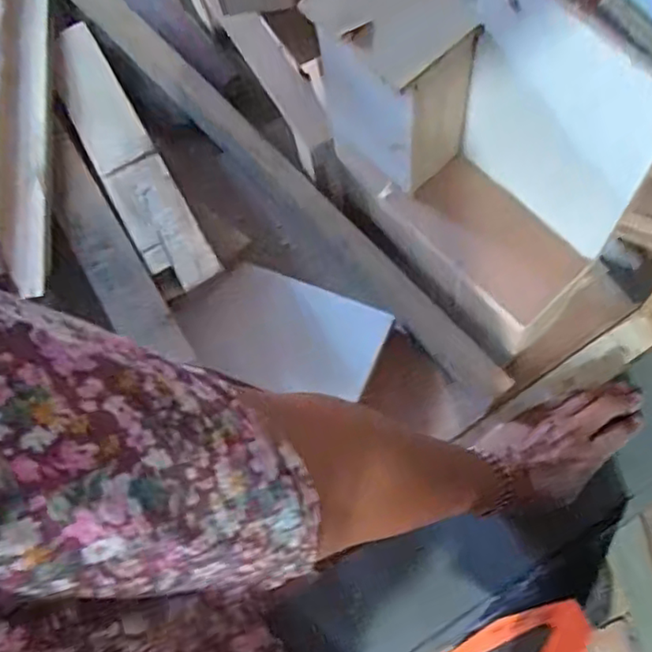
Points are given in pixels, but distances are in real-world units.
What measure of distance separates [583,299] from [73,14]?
53.2 centimetres

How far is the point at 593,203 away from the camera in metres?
0.364

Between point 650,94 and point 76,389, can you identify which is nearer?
point 76,389

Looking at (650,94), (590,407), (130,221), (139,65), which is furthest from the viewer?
(139,65)

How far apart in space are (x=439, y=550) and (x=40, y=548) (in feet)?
1.208

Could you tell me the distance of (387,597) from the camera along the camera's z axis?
0.450m

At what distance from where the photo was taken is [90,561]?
15.6 cm

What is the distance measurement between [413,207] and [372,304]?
0.098 metres

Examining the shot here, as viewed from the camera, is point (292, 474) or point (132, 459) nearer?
point (132, 459)

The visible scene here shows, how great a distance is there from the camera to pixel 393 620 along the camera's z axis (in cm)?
44.3

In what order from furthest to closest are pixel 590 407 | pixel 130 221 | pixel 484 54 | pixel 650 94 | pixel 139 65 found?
pixel 139 65 → pixel 130 221 → pixel 590 407 → pixel 484 54 → pixel 650 94

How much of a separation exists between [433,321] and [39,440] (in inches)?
14.48

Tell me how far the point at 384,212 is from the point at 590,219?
144mm

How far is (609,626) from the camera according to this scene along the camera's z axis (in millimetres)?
1063

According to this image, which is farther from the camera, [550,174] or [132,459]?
[550,174]

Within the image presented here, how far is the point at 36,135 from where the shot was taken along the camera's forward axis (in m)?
0.568

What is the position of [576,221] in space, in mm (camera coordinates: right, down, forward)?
(161, -66, 389)

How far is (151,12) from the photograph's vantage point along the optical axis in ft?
2.163

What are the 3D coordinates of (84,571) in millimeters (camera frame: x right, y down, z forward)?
(-61, 63, 157)

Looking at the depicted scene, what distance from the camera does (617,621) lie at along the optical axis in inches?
42.35

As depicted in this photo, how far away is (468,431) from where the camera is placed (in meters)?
0.486

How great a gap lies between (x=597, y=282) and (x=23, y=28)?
1.887 ft

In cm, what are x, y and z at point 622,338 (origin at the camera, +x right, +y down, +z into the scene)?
(24.9, 1.1, 49.3)
